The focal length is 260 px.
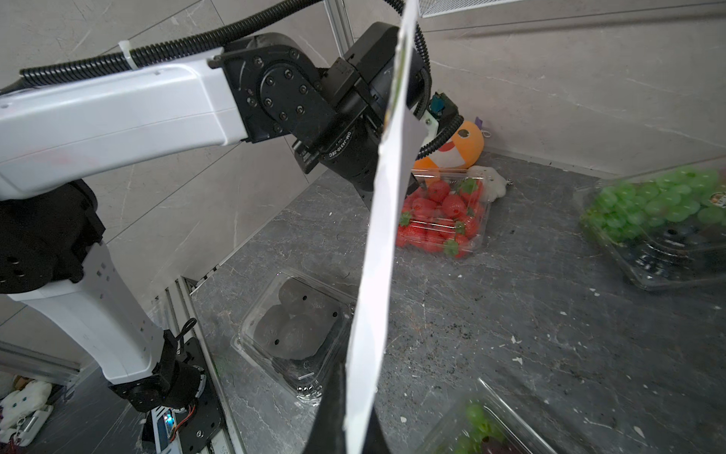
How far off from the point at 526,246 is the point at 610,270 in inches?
4.03

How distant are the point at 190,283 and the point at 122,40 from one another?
0.51 m

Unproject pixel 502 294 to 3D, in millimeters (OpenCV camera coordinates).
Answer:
(212, 96, 402)

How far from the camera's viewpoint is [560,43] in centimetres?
43.3

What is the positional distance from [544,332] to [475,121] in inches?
17.75

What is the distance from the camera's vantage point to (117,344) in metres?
0.30

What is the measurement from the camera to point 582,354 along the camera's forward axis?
1.086 feet

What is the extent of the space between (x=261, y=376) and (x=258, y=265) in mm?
244

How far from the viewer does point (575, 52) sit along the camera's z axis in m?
0.43

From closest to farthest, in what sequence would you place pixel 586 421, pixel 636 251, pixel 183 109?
pixel 183 109, pixel 586 421, pixel 636 251

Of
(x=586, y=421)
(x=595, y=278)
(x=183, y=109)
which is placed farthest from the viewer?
(x=595, y=278)

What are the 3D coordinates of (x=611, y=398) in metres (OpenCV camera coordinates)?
(0.279, 0.180, 0.301)

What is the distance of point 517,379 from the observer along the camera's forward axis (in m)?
0.33

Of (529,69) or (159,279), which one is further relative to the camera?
(159,279)

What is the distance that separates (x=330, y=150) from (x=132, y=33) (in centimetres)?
52.7

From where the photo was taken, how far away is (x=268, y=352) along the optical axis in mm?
369

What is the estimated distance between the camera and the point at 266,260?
1.981 ft

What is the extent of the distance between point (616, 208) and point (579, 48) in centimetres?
24.8

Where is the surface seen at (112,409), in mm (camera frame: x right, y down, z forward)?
(-491, 334, 472)

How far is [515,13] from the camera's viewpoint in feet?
1.47

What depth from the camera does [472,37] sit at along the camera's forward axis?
0.51 meters

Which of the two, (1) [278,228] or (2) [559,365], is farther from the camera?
(1) [278,228]
